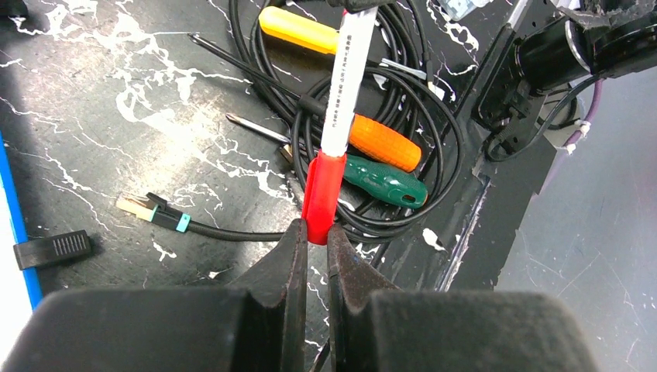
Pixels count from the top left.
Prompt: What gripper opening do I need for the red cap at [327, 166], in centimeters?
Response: approx. 1.3 cm

